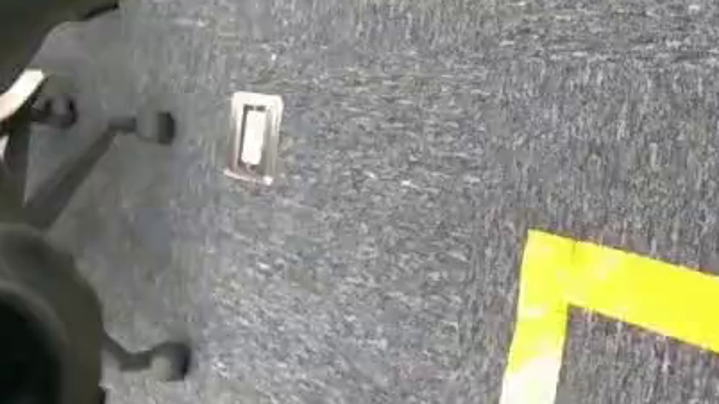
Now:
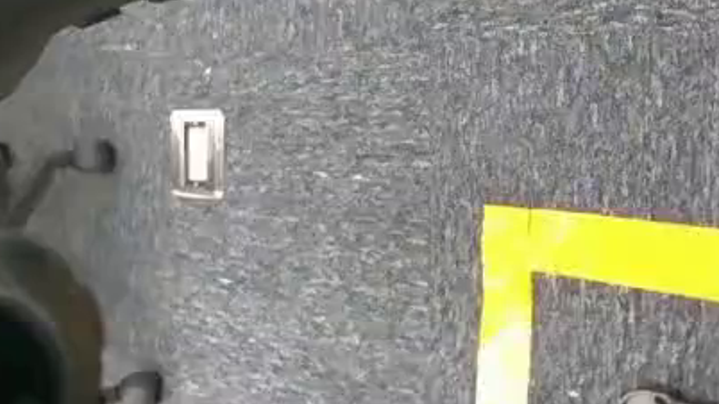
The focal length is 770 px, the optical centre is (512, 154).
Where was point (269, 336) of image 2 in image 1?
[298, 328]
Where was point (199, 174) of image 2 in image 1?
[252, 157]
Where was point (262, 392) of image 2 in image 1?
[284, 381]
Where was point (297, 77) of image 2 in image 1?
[359, 75]
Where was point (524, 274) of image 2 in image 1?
[561, 305]
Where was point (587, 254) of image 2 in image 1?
[627, 295]
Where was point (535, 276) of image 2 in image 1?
[572, 309]
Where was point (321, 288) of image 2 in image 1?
[355, 288]
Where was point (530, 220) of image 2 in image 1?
[573, 252]
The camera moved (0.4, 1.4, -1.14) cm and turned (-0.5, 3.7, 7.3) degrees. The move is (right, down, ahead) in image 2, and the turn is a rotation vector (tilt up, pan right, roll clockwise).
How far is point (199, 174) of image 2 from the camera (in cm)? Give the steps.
In image 1: (252, 157)
Lens distortion: small
With the camera's turn undone = (252, 157) rotated by (0.5, -3.7, -7.3) degrees = (198, 187)
Parallax in y = 187 - 174 = 13 px
Pixels from centre = 187 - 154 = 33 px
Depth = (focal length · move down - pixels from centre · move ahead) / parallax = (770 · 1.4 - 33 · (-1.14)) / 13 = (1078 - (-37.62)) / 13 = 1115.62 / 13 = 85.8 cm
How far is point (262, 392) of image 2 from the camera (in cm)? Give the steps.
In image 1: (284, 381)
Lens distortion: small
With the camera's turn undone = (284, 381) rotated by (0.5, -3.7, -7.3) degrees = (261, 409)
Parallax in y = 409 - 392 = 17 px
Pixels from centre = 409 - 154 = 255 px
Depth = (focal length · move down - pixels from centre · move ahead) / parallax = (770 · 1.4 - 255 · (-1.14)) / 17 = (1078 - (-290.7)) / 17 = 1368.7 / 17 = 80.5 cm
